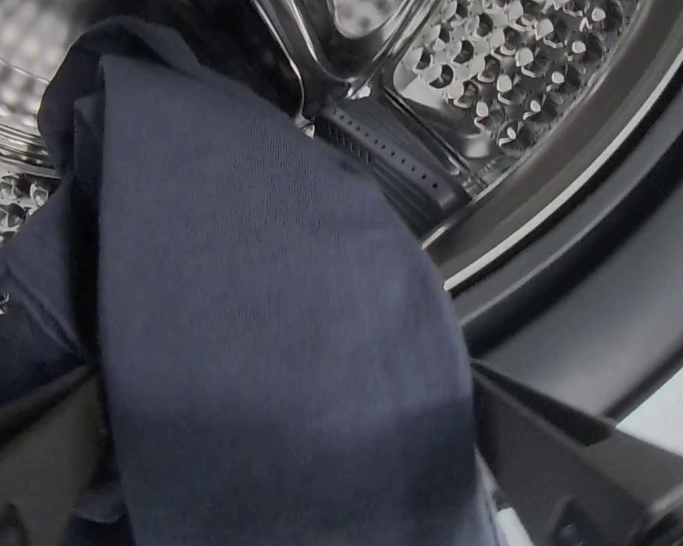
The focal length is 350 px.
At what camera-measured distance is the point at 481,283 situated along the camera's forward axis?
0.129 metres

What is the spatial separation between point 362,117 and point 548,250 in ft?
0.592

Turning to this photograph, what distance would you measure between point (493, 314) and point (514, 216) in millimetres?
39

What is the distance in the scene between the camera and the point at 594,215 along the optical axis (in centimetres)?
11.7

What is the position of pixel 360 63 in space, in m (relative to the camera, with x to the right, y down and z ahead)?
(0.022, -0.189, 0.283)

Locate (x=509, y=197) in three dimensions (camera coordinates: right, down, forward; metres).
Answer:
(0.071, -0.028, 0.139)

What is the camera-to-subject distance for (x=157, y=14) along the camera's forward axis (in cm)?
16.0

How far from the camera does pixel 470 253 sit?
13.3 cm

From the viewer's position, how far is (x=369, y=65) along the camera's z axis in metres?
0.287

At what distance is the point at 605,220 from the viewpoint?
11.6 centimetres

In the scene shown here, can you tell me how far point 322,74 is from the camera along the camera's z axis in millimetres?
274

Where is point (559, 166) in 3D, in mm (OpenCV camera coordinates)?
(89, -38, 128)

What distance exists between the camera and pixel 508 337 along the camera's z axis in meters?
0.125

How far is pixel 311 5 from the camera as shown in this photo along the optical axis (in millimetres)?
215
